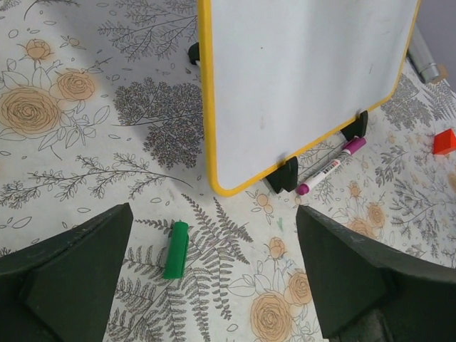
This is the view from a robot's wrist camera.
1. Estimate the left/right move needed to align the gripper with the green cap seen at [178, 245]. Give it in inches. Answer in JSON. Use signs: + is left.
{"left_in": 1.0}
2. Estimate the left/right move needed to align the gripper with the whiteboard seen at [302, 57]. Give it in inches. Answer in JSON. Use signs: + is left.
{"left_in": -2.7}
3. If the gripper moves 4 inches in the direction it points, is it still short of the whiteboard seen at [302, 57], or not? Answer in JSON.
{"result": true}
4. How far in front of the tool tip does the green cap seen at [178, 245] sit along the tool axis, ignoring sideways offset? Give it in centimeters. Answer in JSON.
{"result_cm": 2.0}
